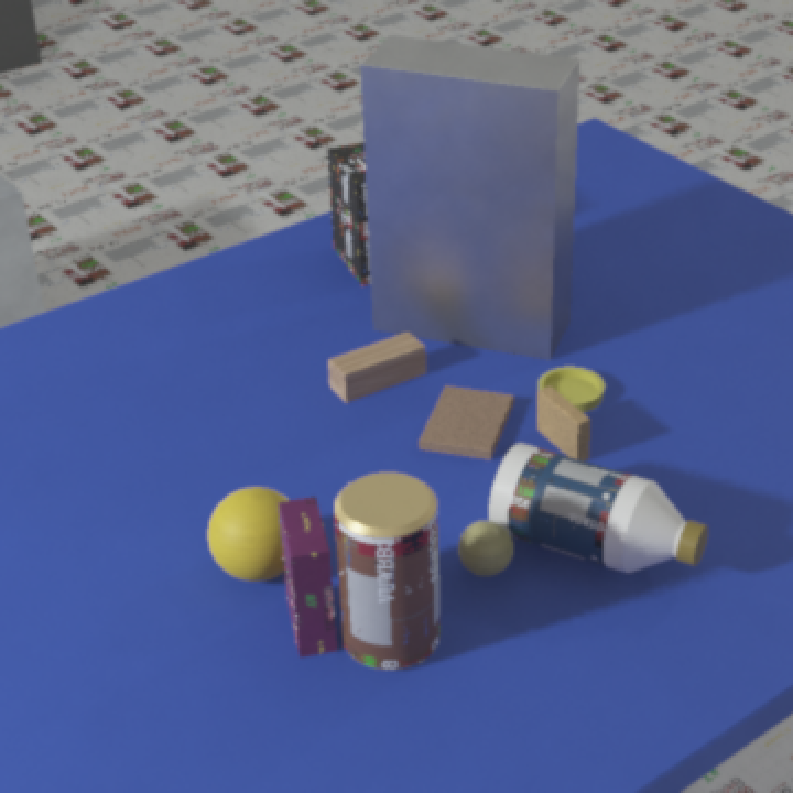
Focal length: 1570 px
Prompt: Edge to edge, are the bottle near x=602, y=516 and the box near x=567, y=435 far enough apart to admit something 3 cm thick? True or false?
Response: True

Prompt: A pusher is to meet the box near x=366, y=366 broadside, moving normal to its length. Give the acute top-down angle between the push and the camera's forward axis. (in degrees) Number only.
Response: 32

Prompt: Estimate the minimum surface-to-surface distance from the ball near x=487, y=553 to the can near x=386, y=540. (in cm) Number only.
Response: 4

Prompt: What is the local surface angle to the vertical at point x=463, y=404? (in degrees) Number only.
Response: 90

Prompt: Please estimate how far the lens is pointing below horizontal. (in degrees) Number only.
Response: 34

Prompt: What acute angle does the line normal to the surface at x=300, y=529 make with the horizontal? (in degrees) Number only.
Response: 90

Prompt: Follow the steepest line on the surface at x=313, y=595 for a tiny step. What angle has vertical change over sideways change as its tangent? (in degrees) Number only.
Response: 90

